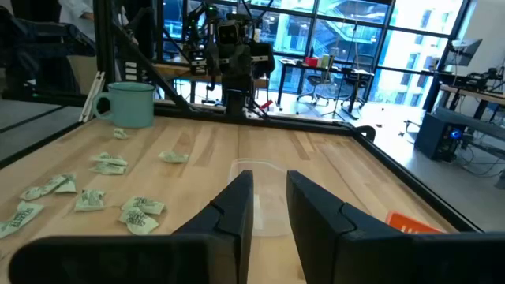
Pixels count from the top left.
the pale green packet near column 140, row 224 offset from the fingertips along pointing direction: 16.2 centimetres.
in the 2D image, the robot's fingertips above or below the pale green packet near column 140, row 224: Above.
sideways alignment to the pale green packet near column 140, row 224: 14.6 centimetres left.
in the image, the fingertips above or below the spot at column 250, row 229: Above.
